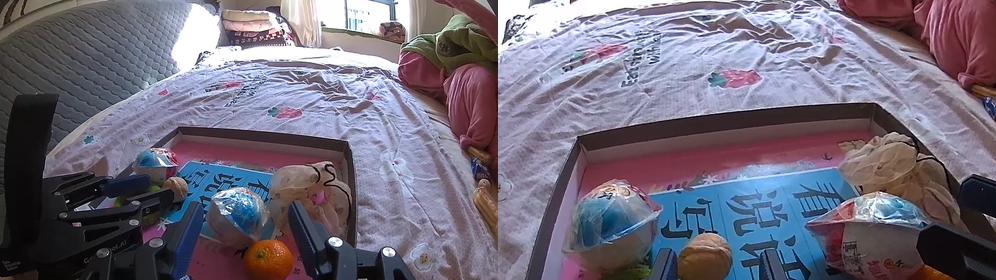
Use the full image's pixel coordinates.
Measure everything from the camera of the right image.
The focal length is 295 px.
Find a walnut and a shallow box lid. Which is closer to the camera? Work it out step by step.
Walnut: pixel (704, 265), depth ~ 14.8 cm
Shallow box lid: pixel (726, 125), depth ~ 26.8 cm
Compare the depths: 14.8 < 26.8
Closer: walnut
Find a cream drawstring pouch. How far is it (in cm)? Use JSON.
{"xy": [893, 168], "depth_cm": 17.6}
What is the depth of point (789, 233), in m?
0.195
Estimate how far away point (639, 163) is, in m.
0.258
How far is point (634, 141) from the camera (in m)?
0.260
